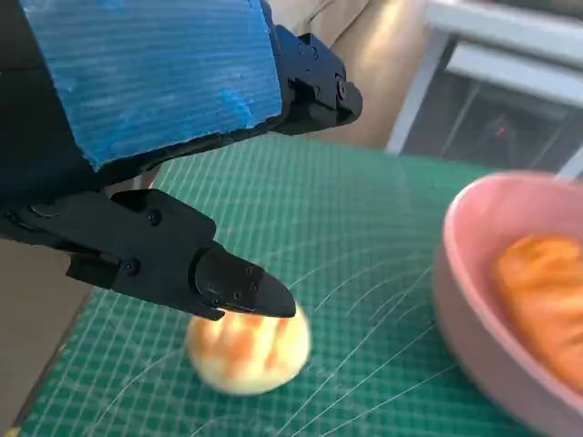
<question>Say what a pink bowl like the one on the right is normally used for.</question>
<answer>It is normally used for holding or serving food.</answer>
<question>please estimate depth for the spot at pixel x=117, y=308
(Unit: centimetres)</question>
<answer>26 cm</answer>
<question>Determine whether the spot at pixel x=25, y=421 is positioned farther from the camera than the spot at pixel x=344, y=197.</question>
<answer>Nope</answer>
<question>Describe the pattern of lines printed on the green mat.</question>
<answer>a grid with curved lines</answer>
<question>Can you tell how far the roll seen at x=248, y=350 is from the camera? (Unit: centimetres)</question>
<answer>20 cm</answer>
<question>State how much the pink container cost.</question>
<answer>I can't tell the price of the pink container from a photo.</answer>
